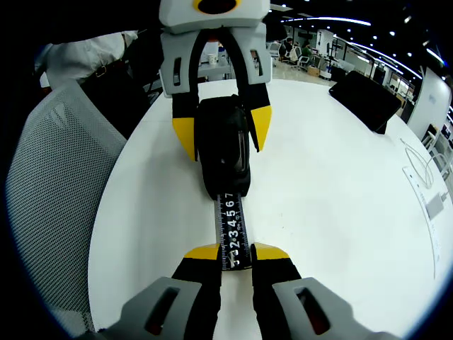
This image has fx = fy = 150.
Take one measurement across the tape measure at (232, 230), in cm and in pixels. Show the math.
Actual span ~ 2.3 cm
Opposite edges: (219, 232), (246, 230)
Span in the image = sqrt((246 - 219)**2 + (232 - 230)**2) = 27 px
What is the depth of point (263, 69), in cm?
10.5
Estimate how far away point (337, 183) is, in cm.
16.3
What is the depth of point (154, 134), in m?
0.249
